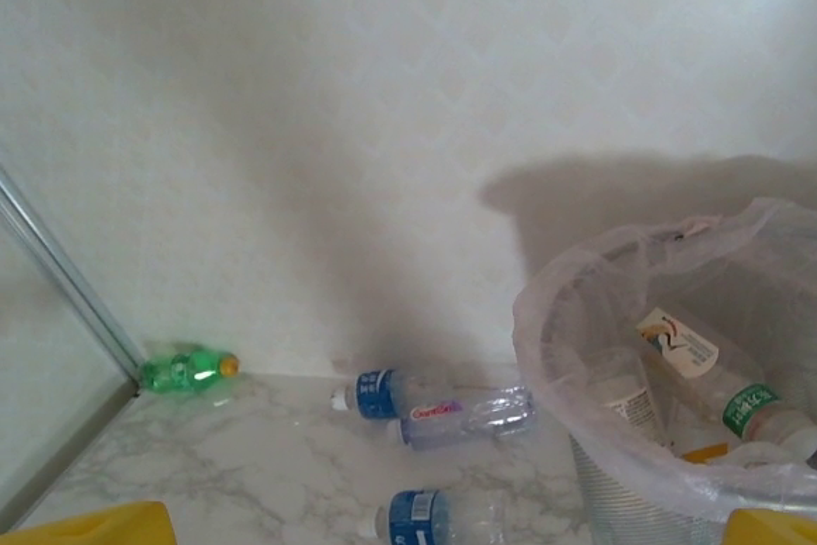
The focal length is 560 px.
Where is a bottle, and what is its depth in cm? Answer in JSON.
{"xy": [719, 379], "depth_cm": 40.2}
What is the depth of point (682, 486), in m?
0.27
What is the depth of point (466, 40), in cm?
46.1
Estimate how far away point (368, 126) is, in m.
0.54
